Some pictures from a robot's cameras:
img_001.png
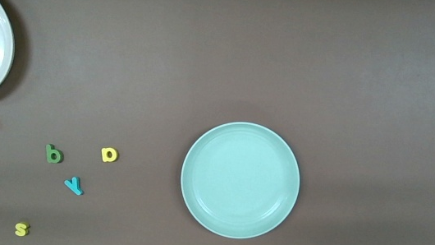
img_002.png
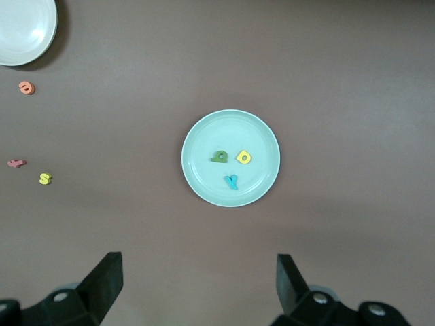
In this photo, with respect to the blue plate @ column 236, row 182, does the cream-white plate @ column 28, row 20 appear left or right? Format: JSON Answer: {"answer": "left"}
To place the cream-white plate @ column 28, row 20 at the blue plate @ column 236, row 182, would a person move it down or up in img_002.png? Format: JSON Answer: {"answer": "down"}
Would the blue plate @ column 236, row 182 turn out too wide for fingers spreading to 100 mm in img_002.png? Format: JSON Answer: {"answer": true}
